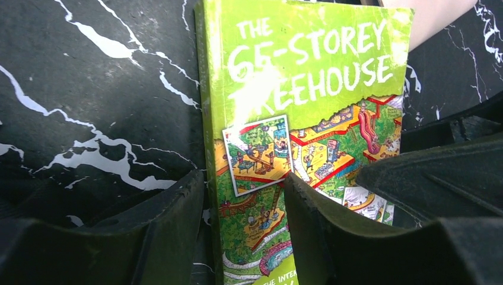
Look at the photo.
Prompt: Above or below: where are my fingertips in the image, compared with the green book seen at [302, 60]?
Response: below

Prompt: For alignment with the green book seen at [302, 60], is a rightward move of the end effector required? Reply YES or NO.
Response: YES

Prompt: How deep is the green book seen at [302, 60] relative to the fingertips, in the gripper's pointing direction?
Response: about 0.045 m

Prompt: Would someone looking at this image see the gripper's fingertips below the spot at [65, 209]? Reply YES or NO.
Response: NO

